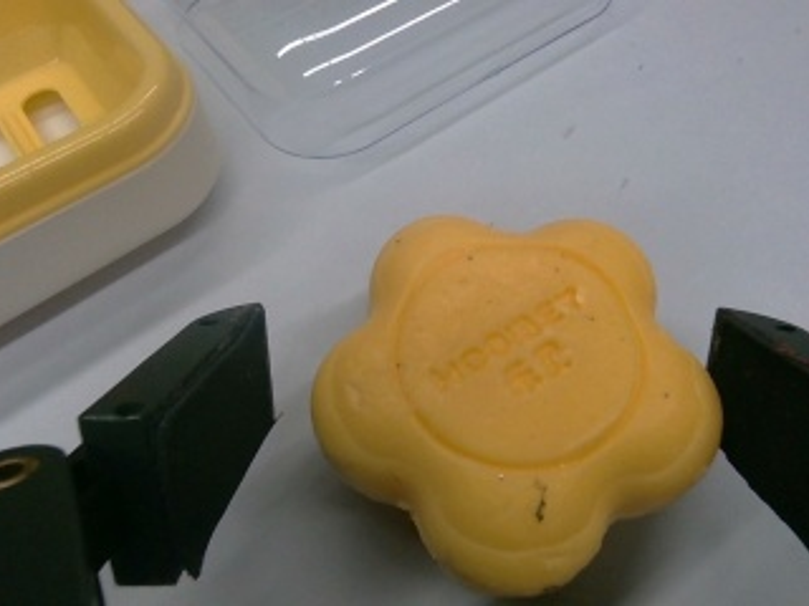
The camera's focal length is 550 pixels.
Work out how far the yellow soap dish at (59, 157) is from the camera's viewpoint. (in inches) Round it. Close to 4 inches.
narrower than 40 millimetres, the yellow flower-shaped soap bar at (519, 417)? no
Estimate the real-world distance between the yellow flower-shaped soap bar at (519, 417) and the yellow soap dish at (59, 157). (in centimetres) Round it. Approximately 10 centimetres.
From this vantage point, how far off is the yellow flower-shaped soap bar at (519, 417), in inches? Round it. 3 inches or so.
